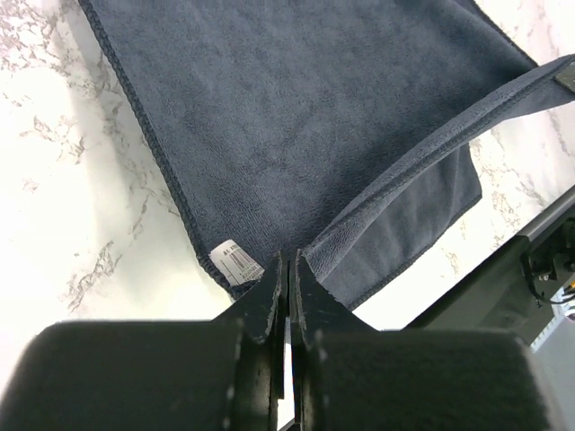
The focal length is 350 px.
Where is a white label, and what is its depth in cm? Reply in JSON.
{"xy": [235, 262], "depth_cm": 20.1}
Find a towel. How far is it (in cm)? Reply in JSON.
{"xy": [296, 117], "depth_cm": 23.7}
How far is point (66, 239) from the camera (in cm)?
18.3
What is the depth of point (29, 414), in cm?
2.9
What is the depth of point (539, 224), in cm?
41.7
